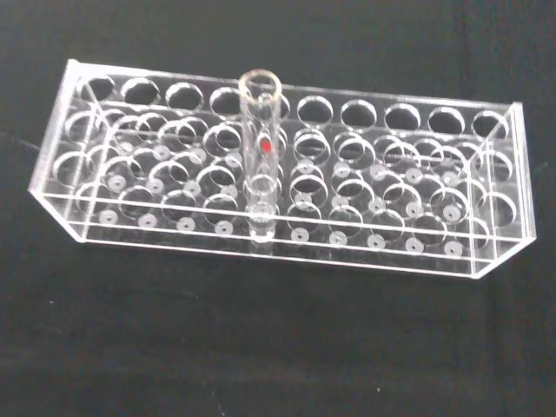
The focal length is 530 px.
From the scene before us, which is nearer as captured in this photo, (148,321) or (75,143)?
(75,143)

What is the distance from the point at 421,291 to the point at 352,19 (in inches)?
8.48

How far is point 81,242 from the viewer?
1.076ft

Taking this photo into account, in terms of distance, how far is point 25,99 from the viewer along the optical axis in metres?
0.369

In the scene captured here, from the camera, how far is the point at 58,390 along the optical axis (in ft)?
0.963

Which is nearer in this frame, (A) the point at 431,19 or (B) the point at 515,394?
(B) the point at 515,394

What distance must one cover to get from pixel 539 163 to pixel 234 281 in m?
0.221

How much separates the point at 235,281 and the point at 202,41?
0.186m

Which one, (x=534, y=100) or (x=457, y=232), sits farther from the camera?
(x=534, y=100)

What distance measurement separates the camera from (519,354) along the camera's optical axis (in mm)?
312

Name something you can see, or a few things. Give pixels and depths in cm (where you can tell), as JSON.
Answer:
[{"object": "clear plastic rack", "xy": [278, 178]}, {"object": "test tube", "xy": [261, 156], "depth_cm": 24.4}]

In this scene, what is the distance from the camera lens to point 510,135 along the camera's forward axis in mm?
290

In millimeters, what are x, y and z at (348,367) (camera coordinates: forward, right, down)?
(304, 39, 91)

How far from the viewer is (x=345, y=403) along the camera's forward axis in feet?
0.972

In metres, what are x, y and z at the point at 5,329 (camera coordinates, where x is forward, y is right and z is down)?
(0.306, -0.157, 0.069)

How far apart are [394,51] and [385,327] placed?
0.207 meters

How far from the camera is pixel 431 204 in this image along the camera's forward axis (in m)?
0.324

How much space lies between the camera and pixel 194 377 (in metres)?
0.299
